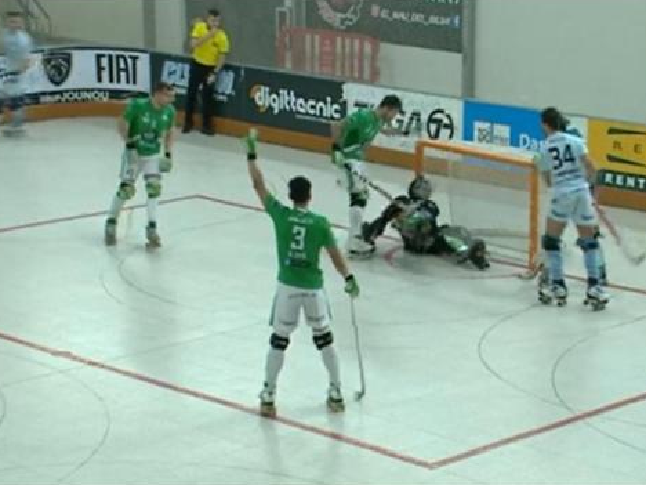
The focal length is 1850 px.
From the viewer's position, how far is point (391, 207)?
19802 millimetres

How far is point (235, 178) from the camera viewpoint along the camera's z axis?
24463mm

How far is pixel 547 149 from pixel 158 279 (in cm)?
430

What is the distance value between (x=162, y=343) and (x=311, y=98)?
10.2 m

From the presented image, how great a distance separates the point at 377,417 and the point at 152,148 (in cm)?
651

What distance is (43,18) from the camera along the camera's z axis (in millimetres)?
36075

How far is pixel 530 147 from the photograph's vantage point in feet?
76.2

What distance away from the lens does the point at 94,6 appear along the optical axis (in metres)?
34.9

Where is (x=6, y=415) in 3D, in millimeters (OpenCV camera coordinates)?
(-2479, 1350, 14495)

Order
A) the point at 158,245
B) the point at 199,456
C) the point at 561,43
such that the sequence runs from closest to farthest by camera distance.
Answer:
1. the point at 199,456
2. the point at 158,245
3. the point at 561,43

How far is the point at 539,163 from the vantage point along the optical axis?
724 inches

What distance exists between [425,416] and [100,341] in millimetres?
3581

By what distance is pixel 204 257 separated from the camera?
20.0 m

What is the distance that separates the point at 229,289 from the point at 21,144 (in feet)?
30.8

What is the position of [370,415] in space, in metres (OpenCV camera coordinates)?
(0.37, 1.36, 14.50)

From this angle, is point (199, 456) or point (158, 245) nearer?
point (199, 456)

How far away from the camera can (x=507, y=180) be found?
20.0 meters

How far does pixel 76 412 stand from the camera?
47.8 ft

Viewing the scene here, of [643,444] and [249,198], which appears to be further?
[249,198]

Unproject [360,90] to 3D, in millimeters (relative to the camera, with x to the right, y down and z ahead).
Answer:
(521, -2086, 25353)

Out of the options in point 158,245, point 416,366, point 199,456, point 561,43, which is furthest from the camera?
point 561,43

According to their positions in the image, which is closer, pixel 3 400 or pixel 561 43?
pixel 3 400

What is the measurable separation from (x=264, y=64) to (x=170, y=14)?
2.32m
